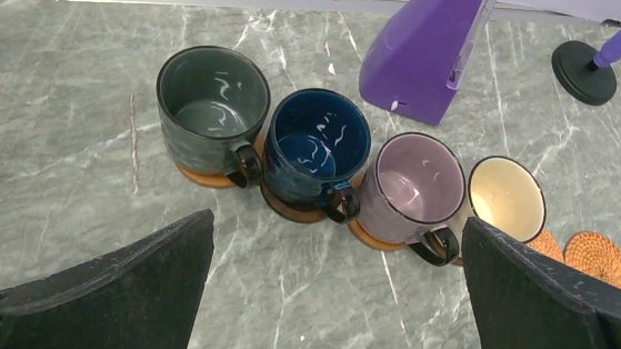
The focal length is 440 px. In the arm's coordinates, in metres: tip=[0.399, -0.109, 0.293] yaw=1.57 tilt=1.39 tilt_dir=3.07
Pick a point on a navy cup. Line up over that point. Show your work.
Navy cup: at (318, 142)
Going straight down, the gripper lands at: (244, 333)
Error right in the image ≈ 0.047 m
Error up in the image ≈ 0.180 m
Image right, in the arm's axes = (cos(yaw), sin(yaw)) = (cos(1.57), sin(1.57)) = (0.001, 1.000)
Image up, in the arm's axes = (-sin(yaw), cos(yaw)) = (-1.000, 0.001)
Move = error right × image right + error up × image up = 0.047 × (0.001, 1.000) + 0.180 × (-1.000, 0.001) = (-0.180, 0.047) m
Goal = tip + move = (0.399, -0.109) + (-0.180, 0.047) = (0.219, -0.062) m
Distance to move = √((-0.180)² + 0.047²) = 0.186 m
Lined up before the move (within 0.02 m)? 0.186 ≥ 0.02, so no
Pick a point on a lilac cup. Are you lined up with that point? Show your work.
Lilac cup: at (417, 182)
Going straight down, the gripper lands at: (244, 333)
Error right in the image ≈ 0.153 m
Error up in the image ≈ 0.151 m
Image right, in the arm's axes = (cos(yaw), sin(yaw)) = (cos(1.57), sin(1.57)) = (0.001, 1.000)
Image up, in the arm's axes = (-sin(yaw), cos(yaw)) = (-1.000, 0.001)
Move = error right × image right + error up × image up = 0.153 × (0.001, 1.000) + 0.151 × (-1.000, 0.001) = (-0.151, 0.153) m
Goal = tip + move = (0.399, -0.109) + (-0.151, 0.153) = (0.248, 0.044) m
Distance to move = √((-0.151)² + 0.153²) = 0.215 m
Lined up (within 0.02 m)? 0.215 ≥ 0.02, so no
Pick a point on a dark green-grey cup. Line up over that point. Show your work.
Dark green-grey cup: at (212, 103)
Going straight down, the gripper lands at: (244, 333)
Error right in the image ≈ -0.060 m
Error up in the image ≈ 0.203 m
Image right, in the arm's axes = (cos(yaw), sin(yaw)) = (cos(1.57), sin(1.57)) = (0.001, 1.000)
Image up, in the arm's axes = (-sin(yaw), cos(yaw)) = (-1.000, 0.001)
Move = error right × image right + error up × image up = -0.060 × (0.001, 1.000) + 0.203 × (-1.000, 0.001) = (-0.203, -0.060) m
Goal = tip + move = (0.399, -0.109) + (-0.203, -0.060) = (0.196, -0.169) m
Distance to move = √((-0.203)² + (-0.060)²) = 0.212 m
Lined up before the move (within 0.02 m)? 0.212 ≥ 0.02, so no
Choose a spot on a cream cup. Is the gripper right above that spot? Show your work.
Cream cup: at (507, 199)
Going straight down, the gripper lands at: (244, 333)
Error right in the image ≈ 0.244 m
Error up in the image ≈ 0.136 m
Image right, in the arm's axes = (cos(yaw), sin(yaw)) = (cos(1.57), sin(1.57)) = (0.001, 1.000)
Image up, in the arm's axes = (-sin(yaw), cos(yaw)) = (-1.000, 0.001)
Move = error right × image right + error up × image up = 0.244 × (0.001, 1.000) + 0.136 × (-1.000, 0.001) = (-0.136, 0.244) m
Goal = tip + move = (0.399, -0.109) + (-0.136, 0.244) = (0.263, 0.135) m
Distance to move = √((-0.136)² + 0.244²) = 0.279 m
Lined up (within 0.02 m)? 0.279 ≥ 0.02, so no
